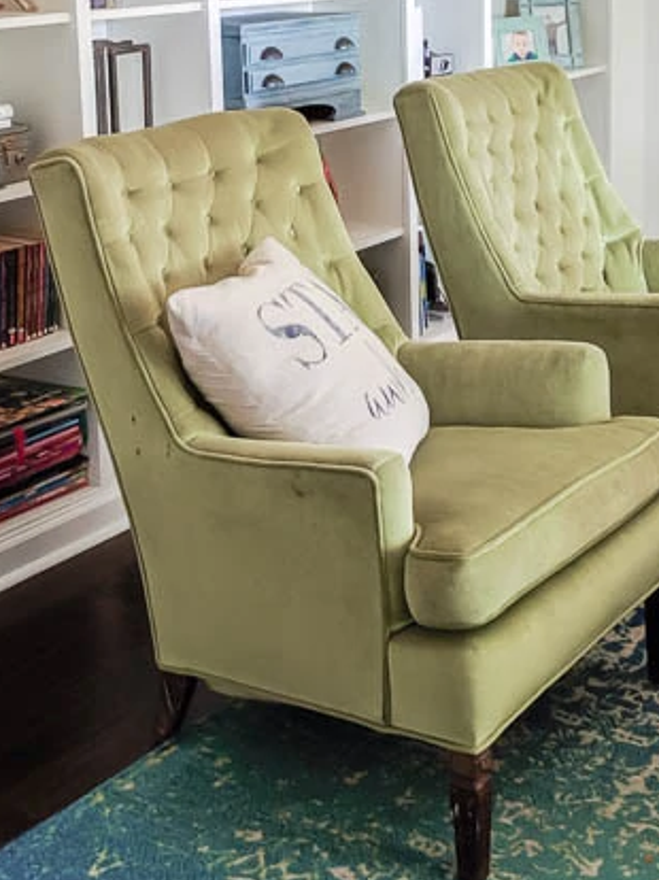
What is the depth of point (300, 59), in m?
3.972
